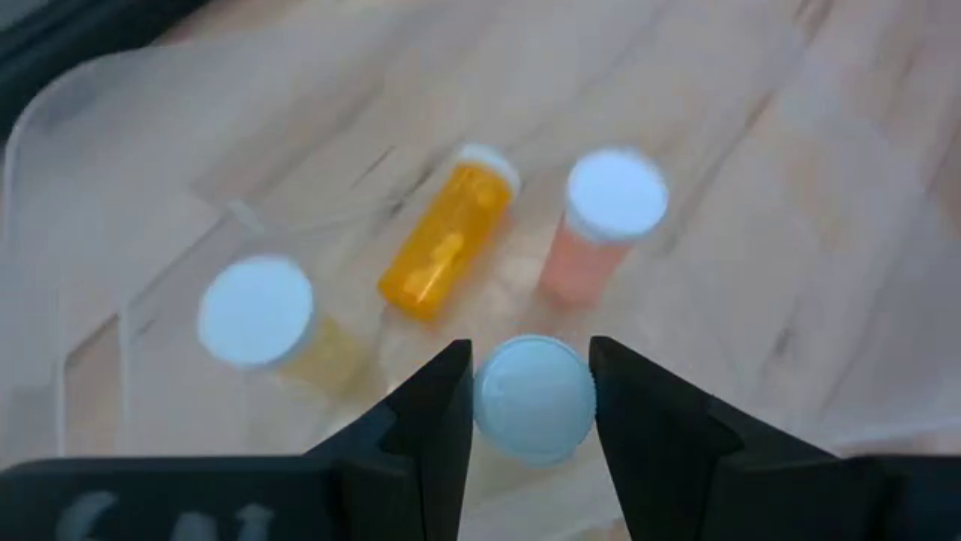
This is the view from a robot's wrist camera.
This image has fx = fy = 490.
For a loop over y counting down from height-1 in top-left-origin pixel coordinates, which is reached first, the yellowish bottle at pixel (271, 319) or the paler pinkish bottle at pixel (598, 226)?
the yellowish bottle
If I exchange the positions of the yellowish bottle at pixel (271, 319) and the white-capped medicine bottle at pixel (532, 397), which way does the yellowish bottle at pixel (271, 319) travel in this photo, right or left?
right
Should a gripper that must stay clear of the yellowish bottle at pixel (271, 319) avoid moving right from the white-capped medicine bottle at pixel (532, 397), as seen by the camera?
no
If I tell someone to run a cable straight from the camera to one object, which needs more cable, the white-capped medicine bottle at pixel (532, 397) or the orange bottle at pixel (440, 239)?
the orange bottle
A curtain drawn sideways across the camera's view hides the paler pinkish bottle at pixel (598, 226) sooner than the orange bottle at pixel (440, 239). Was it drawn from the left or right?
right
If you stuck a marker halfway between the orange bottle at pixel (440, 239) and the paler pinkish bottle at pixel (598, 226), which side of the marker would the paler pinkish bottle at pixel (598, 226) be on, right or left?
right
